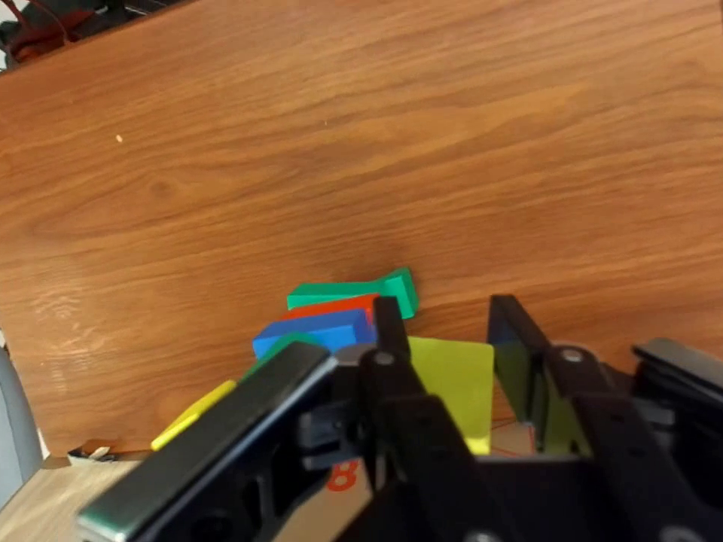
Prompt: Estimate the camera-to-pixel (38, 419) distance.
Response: I'd estimate 526 millimeters.

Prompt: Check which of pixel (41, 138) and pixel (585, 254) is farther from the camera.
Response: Pixel (41, 138) sits farther back.

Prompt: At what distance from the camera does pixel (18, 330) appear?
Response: 502 millimeters from the camera.

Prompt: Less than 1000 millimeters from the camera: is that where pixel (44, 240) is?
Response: Yes.

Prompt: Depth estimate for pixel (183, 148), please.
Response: I'd say 418 millimeters.

